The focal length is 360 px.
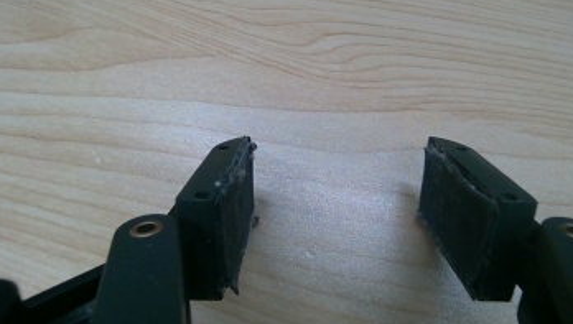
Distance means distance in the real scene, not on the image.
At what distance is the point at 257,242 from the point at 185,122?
0.050 m

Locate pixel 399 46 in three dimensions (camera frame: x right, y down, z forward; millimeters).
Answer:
(44, -45, 137)

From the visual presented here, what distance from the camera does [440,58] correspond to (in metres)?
0.133

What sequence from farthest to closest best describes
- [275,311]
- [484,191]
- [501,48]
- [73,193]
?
[501,48]
[73,193]
[275,311]
[484,191]

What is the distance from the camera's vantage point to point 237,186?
0.080 metres

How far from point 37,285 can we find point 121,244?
0.191 feet

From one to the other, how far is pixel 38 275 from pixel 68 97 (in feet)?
0.207

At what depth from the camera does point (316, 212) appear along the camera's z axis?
0.106m

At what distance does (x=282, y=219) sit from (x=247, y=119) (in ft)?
0.126

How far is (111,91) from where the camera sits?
0.133 metres

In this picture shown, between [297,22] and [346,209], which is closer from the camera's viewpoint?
[346,209]

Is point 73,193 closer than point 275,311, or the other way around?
point 275,311

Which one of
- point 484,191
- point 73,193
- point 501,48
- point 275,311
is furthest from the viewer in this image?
point 501,48

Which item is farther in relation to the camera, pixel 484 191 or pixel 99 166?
pixel 99 166

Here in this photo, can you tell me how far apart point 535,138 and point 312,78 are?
8.0 centimetres

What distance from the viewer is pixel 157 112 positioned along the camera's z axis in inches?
5.02

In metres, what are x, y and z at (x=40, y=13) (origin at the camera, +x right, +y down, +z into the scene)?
(-0.104, -0.063, 0.156)

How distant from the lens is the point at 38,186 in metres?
0.116

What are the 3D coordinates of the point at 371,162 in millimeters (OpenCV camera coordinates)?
(27, 0, 113)

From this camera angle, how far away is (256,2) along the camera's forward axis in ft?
0.503

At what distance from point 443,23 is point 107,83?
134 mm

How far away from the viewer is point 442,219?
0.271 ft

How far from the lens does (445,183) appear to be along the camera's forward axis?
3.15 inches
